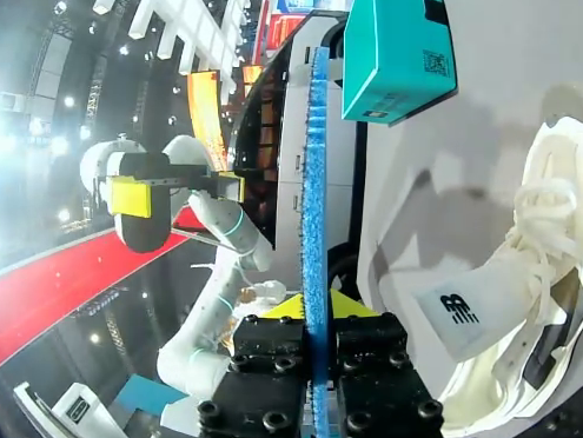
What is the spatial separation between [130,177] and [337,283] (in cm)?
268.0

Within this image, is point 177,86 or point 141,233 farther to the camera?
point 177,86

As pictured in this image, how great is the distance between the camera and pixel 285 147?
2526 mm

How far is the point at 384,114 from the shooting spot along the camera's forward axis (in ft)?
1.77

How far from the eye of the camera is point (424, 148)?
437 millimetres

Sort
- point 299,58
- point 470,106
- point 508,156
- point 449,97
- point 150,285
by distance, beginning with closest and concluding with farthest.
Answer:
point 508,156
point 470,106
point 449,97
point 299,58
point 150,285

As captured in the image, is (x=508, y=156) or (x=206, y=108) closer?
(x=508, y=156)

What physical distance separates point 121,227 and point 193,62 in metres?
7.55

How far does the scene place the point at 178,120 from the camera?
5.88 metres

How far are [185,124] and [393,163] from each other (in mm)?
6817

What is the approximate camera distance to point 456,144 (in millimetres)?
319

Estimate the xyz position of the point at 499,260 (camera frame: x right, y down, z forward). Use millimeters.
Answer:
(131, 30, 116)

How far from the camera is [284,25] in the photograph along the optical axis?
5330mm

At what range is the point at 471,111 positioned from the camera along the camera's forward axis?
0.27m

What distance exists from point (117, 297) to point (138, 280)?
752 millimetres

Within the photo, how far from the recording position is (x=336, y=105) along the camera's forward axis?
2.41 m

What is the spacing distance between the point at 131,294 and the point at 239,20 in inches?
310.67

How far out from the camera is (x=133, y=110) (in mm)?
4514

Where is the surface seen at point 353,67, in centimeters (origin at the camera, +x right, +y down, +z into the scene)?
(17.2, -43.7, 60.9)

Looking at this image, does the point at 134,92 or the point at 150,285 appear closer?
the point at 134,92

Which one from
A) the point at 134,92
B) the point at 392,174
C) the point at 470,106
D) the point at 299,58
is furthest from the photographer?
the point at 134,92

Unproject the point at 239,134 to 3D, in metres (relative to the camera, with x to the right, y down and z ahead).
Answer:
(-0.592, -0.926, 2.632)

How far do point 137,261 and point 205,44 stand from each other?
6141mm
